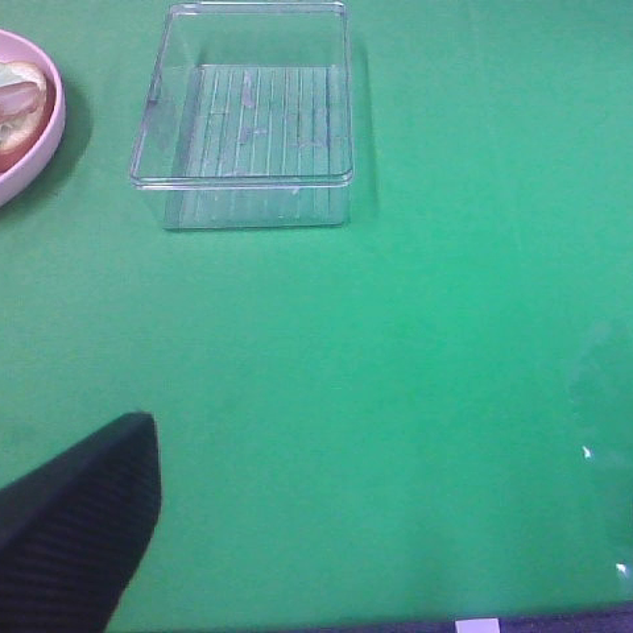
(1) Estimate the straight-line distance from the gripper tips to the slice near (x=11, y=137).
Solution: 43 cm.
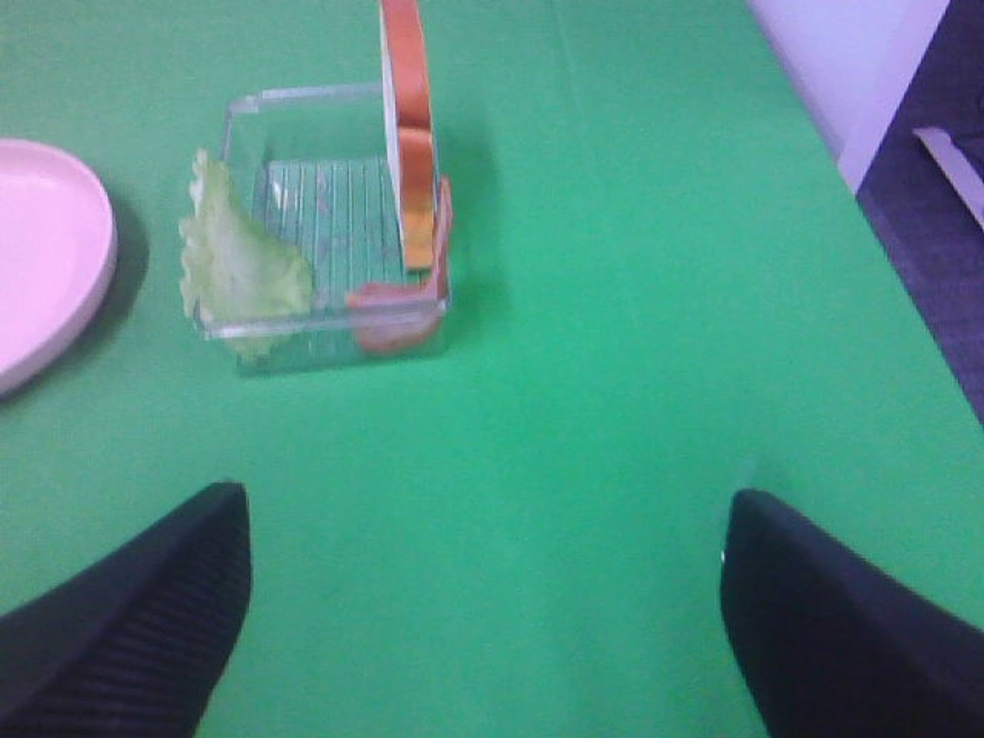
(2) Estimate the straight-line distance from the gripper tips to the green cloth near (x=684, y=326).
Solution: 35 cm.
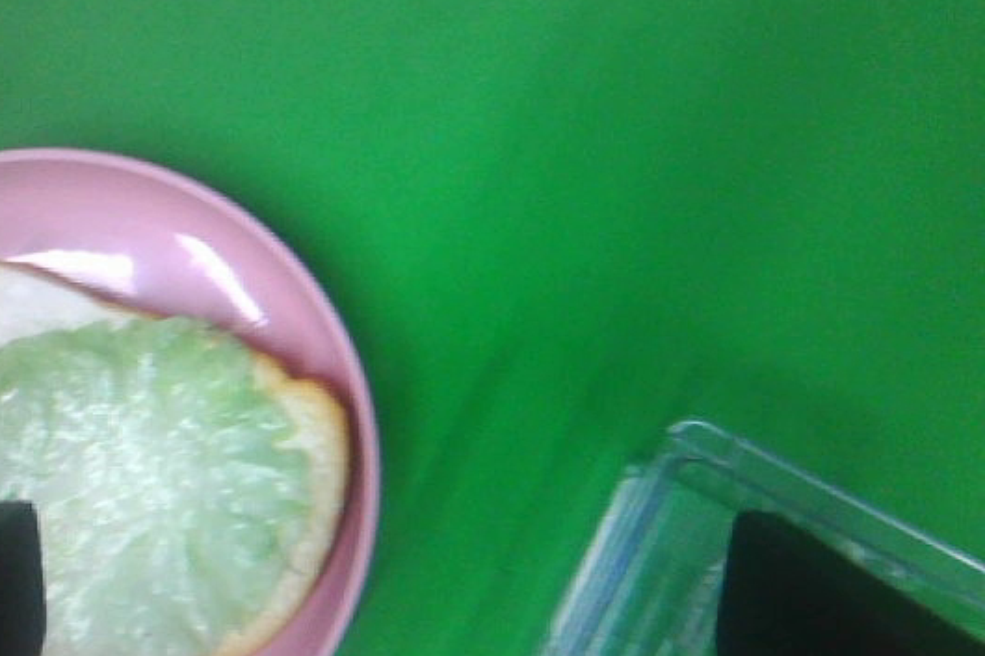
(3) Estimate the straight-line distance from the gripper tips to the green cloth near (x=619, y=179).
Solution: 25 cm.
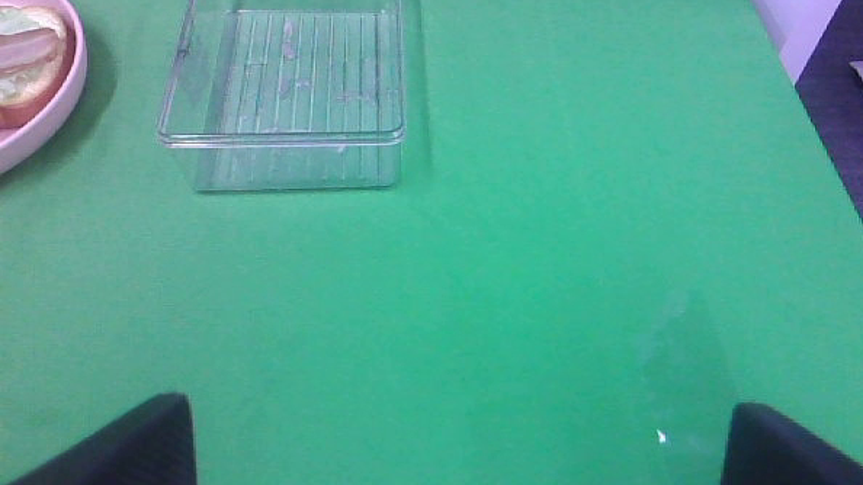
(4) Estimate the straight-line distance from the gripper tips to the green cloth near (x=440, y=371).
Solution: 25 cm.
